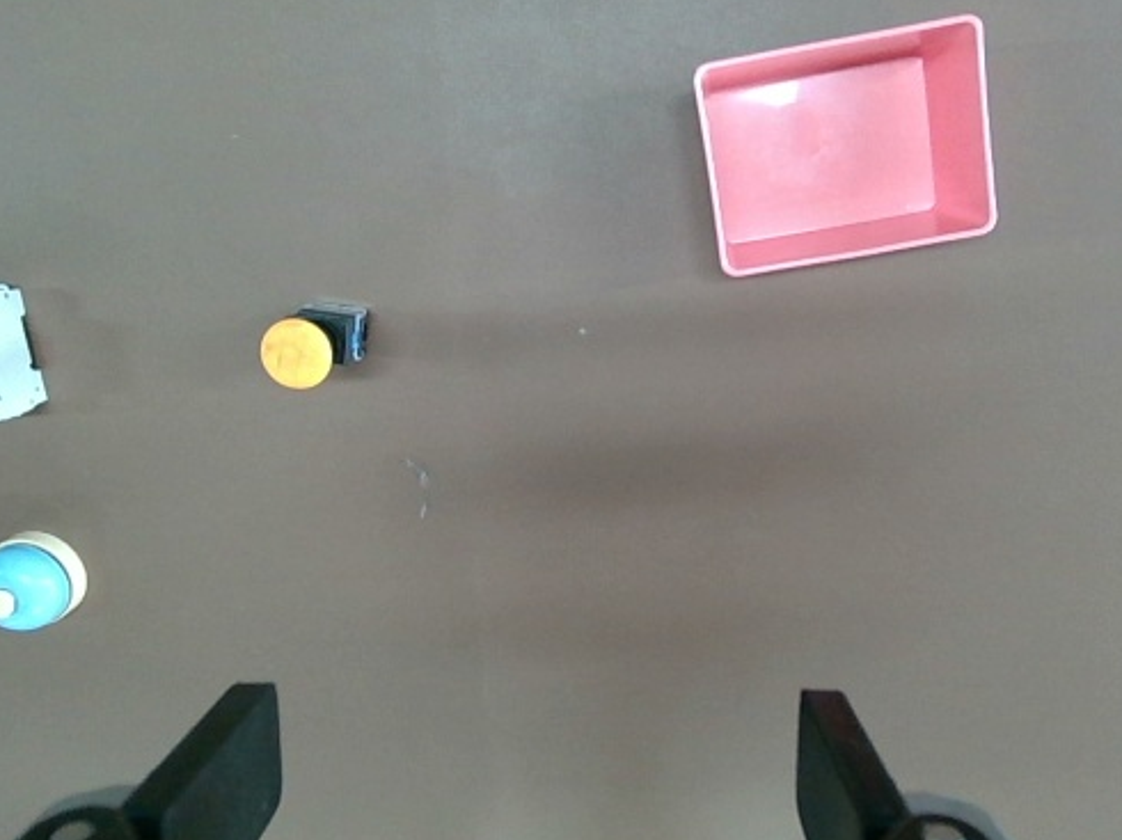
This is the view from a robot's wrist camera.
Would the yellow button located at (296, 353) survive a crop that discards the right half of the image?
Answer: yes
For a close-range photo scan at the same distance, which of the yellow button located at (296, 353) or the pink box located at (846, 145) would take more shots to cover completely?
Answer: the pink box
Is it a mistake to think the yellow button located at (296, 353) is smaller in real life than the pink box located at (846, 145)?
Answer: no
